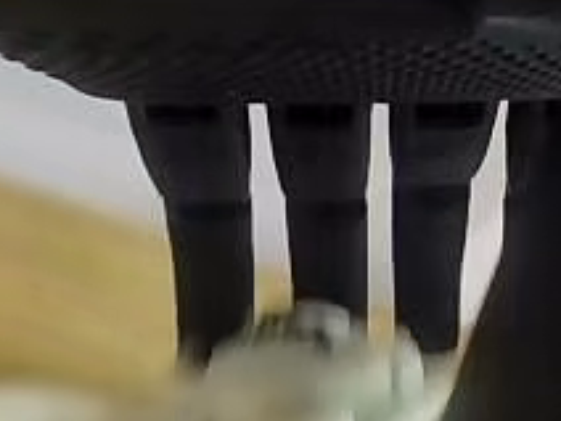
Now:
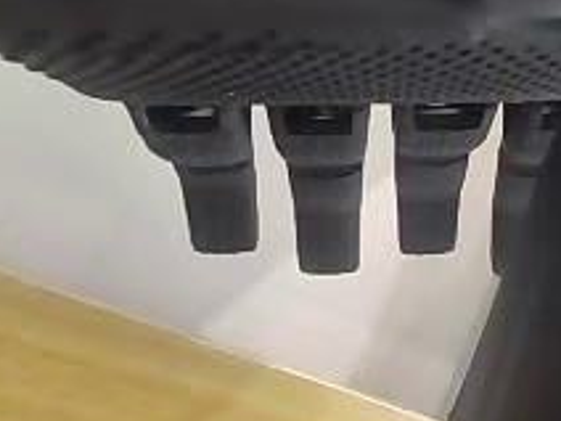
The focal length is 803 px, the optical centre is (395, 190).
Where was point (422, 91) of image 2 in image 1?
on the gripper
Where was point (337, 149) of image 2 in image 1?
on the gripper
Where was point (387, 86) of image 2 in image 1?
on the gripper
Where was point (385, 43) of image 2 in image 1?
on the gripper
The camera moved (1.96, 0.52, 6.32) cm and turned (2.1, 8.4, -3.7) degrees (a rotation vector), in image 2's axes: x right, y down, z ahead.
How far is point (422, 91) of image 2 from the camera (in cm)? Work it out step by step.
Match in image 1: it moves with the camera, so can't triangulate
Depth by eye ≈ 8.9 cm
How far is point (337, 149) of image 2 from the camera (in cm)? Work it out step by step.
Match in image 1: it moves with the camera, so can't triangulate
Depth by eye ≈ 13.4 cm
